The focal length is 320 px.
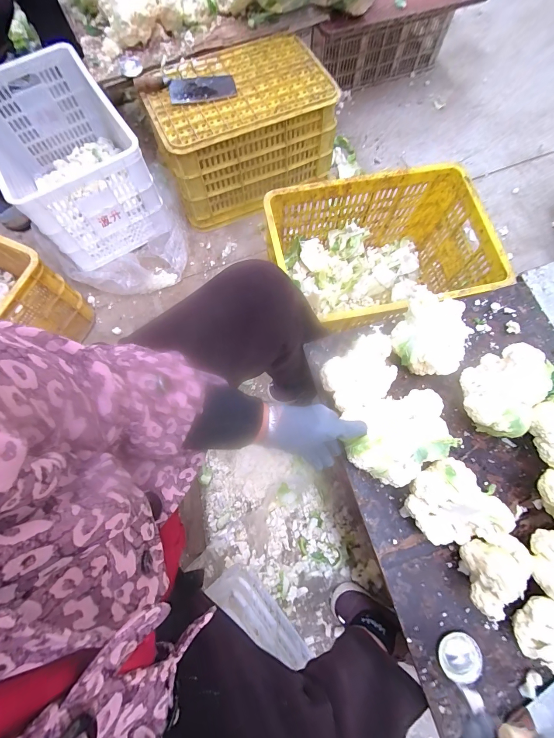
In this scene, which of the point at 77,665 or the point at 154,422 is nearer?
the point at 77,665

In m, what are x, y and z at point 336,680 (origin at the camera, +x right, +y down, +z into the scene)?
(0.089, 0.467, 0.475)

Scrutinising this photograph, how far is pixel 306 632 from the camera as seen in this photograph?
77.3 cm

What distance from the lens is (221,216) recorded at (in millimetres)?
1082

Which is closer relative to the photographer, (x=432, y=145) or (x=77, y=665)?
(x=77, y=665)

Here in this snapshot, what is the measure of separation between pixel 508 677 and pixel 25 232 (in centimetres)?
164.2

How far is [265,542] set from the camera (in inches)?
31.81

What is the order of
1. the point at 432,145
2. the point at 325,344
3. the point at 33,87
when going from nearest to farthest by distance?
the point at 325,344 < the point at 33,87 < the point at 432,145

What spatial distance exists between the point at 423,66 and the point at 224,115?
1.124 meters

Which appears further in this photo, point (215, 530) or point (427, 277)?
point (427, 277)

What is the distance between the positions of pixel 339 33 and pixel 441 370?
4.158 ft

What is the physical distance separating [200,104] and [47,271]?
24.39 inches

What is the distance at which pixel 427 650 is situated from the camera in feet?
1.675

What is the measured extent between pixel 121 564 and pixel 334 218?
0.914 metres

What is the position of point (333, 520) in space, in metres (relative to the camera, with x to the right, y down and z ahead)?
(0.145, 0.391, 0.819)

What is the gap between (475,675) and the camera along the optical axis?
49.1cm

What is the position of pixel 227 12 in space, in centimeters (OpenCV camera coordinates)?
(-15.3, -110.0, 97.8)

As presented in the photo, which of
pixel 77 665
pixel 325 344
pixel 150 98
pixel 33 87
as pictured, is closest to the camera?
pixel 77 665

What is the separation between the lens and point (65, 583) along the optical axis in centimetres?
19.1

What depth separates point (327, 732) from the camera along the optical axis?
362 millimetres

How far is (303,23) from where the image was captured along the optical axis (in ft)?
3.347

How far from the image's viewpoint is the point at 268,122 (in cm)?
87.6

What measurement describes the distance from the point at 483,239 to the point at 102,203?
3.320 feet
